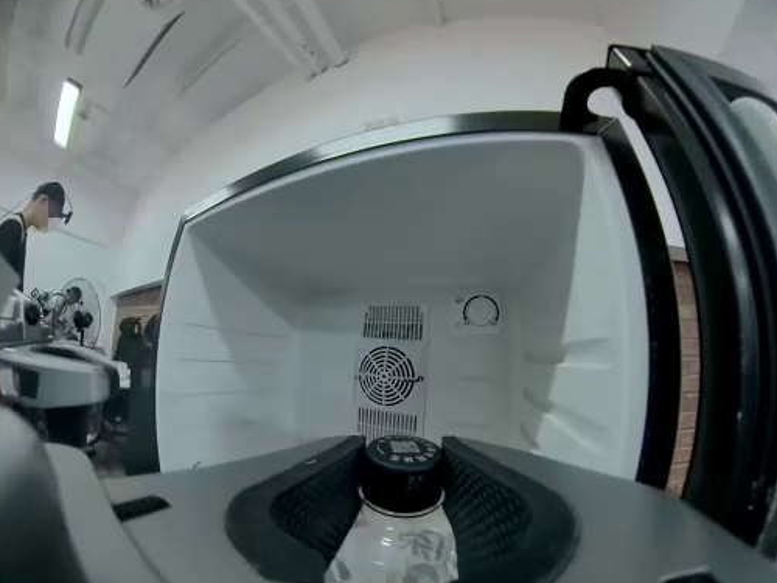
is the round fan grille near (386,375) over 3 cm wide
(Y/N)
Y
which is deeper the round fan grille near (386,375) or the black cap near (403,467)
round fan grille
In the actual world, the black cap near (403,467) is how far from the round fan grille near (386,375) in centimetres? Leave out the unit.
23.3
